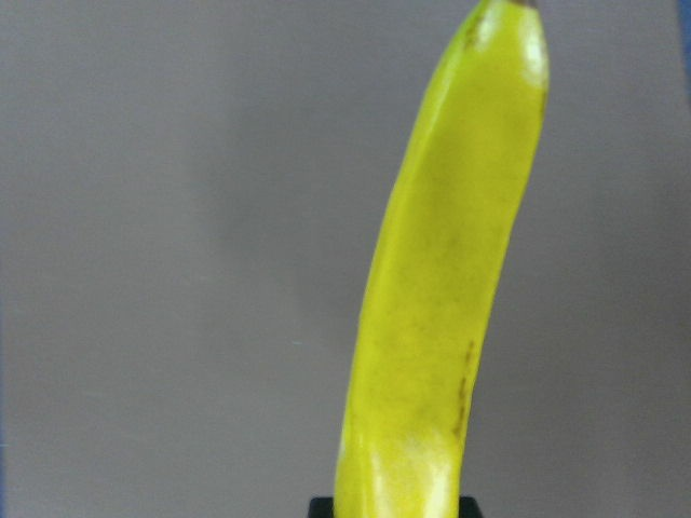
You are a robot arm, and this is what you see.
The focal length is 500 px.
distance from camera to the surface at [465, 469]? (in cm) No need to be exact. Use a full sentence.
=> The estimated depth of the surface at [465, 469] from the camera is 25 centimetres.
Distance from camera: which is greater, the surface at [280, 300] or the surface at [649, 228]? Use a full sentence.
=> Between the surface at [280, 300] and the surface at [649, 228], the greater distance from the camera belongs to the surface at [280, 300].
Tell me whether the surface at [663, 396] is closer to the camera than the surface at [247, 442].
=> Yep
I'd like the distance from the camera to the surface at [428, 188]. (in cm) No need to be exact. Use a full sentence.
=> The estimated depth of the surface at [428, 188] from the camera is 14 centimetres.
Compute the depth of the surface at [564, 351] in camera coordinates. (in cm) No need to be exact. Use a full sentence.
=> The z-distance from the camera to the surface at [564, 351] is 24 centimetres.
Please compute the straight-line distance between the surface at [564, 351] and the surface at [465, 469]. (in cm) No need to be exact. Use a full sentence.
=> The surface at [564, 351] and the surface at [465, 469] sit about 8 centimetres from each other.
